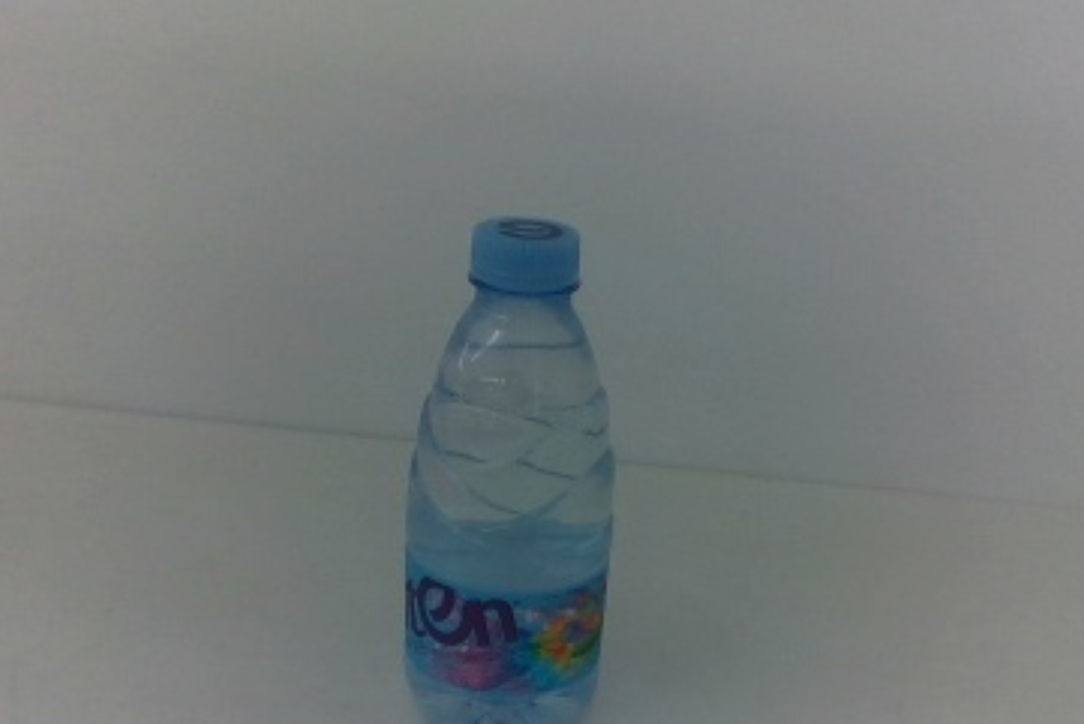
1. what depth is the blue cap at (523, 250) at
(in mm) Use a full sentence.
From the lens, the blue cap at (523, 250) is about 380 millimetres away.
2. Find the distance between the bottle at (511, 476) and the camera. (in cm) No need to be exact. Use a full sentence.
Seen from the camera, the bottle at (511, 476) lies at a depth of 40 centimetres.
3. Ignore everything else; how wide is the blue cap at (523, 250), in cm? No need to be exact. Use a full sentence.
The breadth of the blue cap at (523, 250) is about 3 centimetres.
